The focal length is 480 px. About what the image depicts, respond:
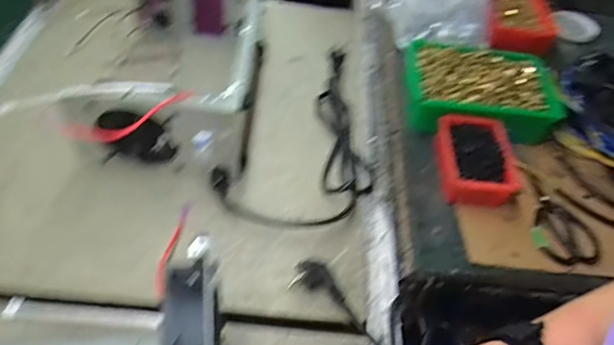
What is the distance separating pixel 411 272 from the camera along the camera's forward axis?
64.7 cm

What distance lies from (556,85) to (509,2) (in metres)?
0.31

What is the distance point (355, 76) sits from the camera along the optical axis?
92.5 cm

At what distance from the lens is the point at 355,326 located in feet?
1.96

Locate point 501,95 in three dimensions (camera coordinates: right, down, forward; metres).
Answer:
(0.330, -0.130, 0.816)

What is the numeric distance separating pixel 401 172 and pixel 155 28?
0.53 meters

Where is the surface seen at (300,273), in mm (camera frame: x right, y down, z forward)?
(-8, 130, 616)

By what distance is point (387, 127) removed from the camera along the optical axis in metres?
0.86

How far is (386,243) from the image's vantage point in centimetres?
68.6

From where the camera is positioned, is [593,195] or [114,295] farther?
[593,195]

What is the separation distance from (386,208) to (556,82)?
0.44 m

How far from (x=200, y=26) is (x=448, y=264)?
0.63m

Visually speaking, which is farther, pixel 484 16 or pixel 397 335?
pixel 484 16

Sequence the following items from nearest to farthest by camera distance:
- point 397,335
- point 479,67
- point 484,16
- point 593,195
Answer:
point 397,335, point 593,195, point 479,67, point 484,16

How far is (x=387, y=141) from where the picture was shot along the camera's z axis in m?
0.82

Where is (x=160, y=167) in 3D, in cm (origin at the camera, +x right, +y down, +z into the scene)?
(-21.2, -0.7, 69.6)

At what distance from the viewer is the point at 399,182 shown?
0.77m

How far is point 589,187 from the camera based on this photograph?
2.576ft

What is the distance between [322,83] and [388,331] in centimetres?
45.8

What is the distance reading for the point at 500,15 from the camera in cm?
108.9

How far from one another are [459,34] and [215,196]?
65.5 centimetres

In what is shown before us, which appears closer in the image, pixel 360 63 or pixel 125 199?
pixel 125 199

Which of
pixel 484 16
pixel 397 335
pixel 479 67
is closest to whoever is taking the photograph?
pixel 397 335
